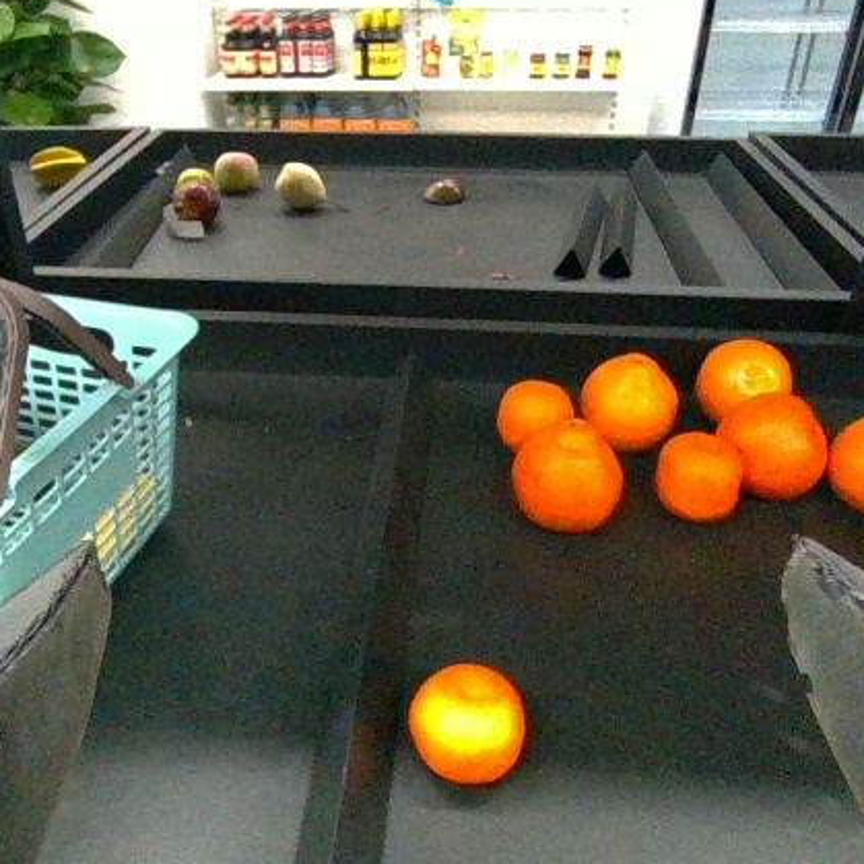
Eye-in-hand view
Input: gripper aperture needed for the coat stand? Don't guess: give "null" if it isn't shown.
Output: null
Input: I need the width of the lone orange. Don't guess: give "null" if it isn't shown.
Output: 7.6 centimeters
